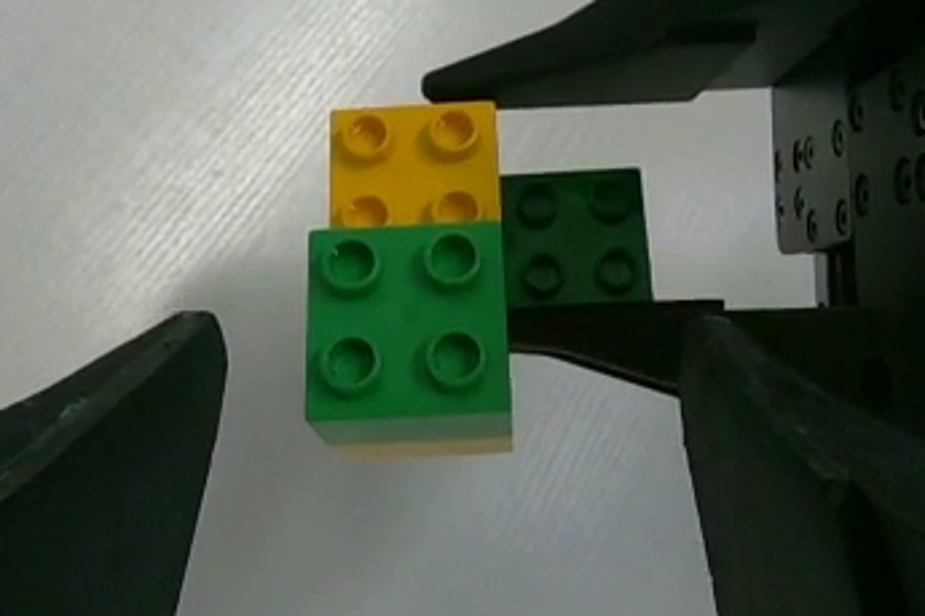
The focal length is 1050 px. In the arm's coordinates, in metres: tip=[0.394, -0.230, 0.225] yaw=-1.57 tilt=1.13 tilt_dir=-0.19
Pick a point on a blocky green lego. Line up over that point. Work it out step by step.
Blocky green lego: at (406, 301)
Going straight down, the gripper lands at: (226, 398)
Error right in the picture ≈ -0.002 m
Error up in the picture ≈ 0.007 m
Picture right, in the arm's axes = (cos(yaw), sin(yaw)) = (cos(-1.57), sin(-1.57)) = (0.001, -1.000)
Picture up, in the arm's axes = (-sin(yaw), cos(yaw)) = (1.000, 0.001)
Move = error right × picture right + error up × picture up = -0.002 × (0.001, -1.000) + 0.007 × (1.000, 0.001) = (0.007, 0.002) m
Target = tip + move = (0.394, -0.230) + (0.007, 0.002) = (0.401, -0.228) m
Length of the move = √(0.007² + 0.002²) = 0.007 m
Lined up before moving (within 0.02 m)? 0.007 < 0.02, so yes
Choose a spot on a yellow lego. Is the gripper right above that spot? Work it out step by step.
Yellow lego: at (416, 164)
Going straight down, the gripper lands at: (226, 398)
Error right in the picture ≈ 0.007 m
Error up in the picture ≈ 0.035 m
Picture right, in the arm's axes = (cos(yaw), sin(yaw)) = (cos(-1.57), sin(-1.57)) = (0.001, -1.000)
Picture up, in the arm's axes = (-sin(yaw), cos(yaw)) = (1.000, 0.001)
Move = error right × picture right + error up × picture up = 0.007 × (0.001, -1.000) + 0.035 × (1.000, 0.001) = (0.035, -0.007) m
Target = tip + move = (0.394, -0.230) + (0.035, -0.007) = (0.429, -0.237) m
Length of the move = √(0.035² + (-0.007)²) = 0.036 m
Lined up (within 0.02 m)? 0.036 ≥ 0.02, so no
